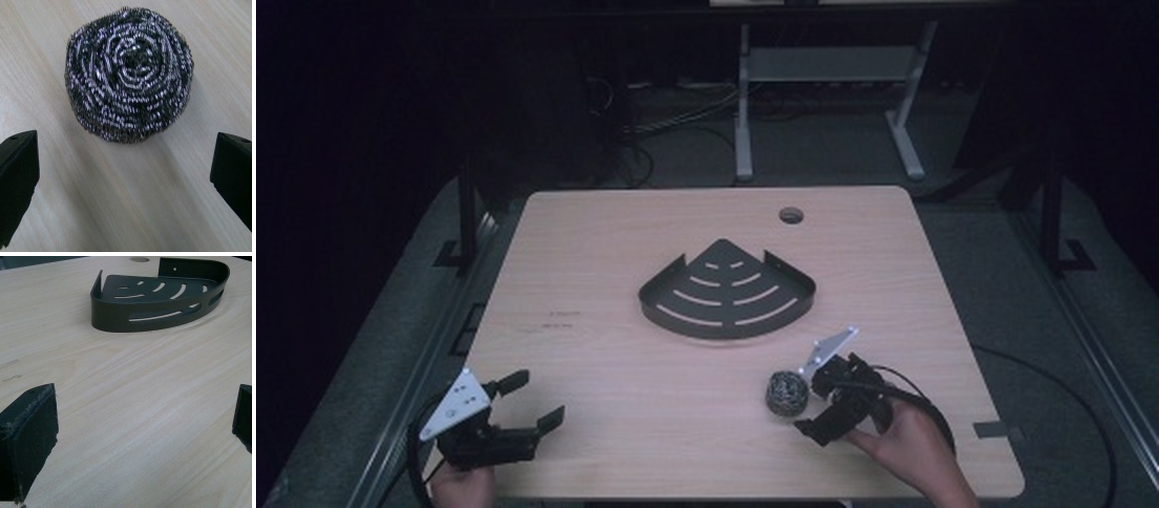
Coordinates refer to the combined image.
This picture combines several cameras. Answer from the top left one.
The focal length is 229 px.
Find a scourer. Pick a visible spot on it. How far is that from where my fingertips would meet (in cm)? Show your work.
Where the fingertips would meet: pixel (120, 139), depth: about 11.2 cm
Scourer: pixel (129, 73), depth: about 9.3 cm
Forward = object depth - fingertip depth = 9.3 - 11.2 = -1.9 cm
Right of the fingertips: about 0.2 cm
Down from the fingertips: about -2.8 cm
Straight-line distance = sqrt(forward^2 + right^2 + down^2) = sqrt((-1.9)^2 + 0.2^2 + (-2.8)^2) = 3.4 cm
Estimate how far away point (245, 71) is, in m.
0.132
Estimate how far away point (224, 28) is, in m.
0.136
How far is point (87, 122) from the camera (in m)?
0.107
